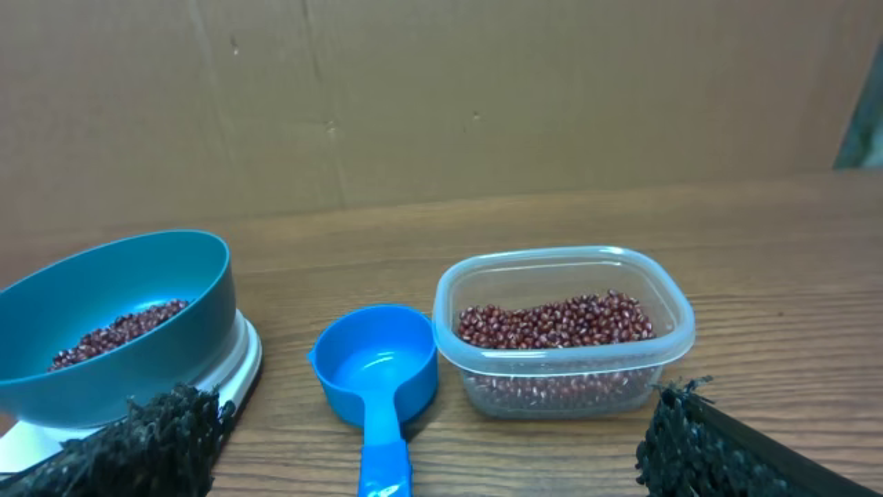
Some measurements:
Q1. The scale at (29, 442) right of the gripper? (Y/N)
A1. N.

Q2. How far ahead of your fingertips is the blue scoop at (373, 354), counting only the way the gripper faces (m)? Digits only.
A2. 0.214

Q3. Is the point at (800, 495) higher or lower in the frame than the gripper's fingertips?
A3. Lower.

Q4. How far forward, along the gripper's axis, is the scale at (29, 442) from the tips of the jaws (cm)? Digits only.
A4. 14.3

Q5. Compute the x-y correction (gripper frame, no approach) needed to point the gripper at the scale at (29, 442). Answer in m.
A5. left: 0.275, then down: 0.172

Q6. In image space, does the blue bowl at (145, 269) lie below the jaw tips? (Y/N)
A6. N.

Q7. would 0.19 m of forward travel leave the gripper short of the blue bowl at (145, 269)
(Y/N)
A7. Y.

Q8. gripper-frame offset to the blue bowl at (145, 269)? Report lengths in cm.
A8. left: 25.0, then down: 10.4, then forward: 26.2

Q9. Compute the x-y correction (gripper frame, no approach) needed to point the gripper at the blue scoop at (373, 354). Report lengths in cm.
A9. left: 5.2, then down: 15.3

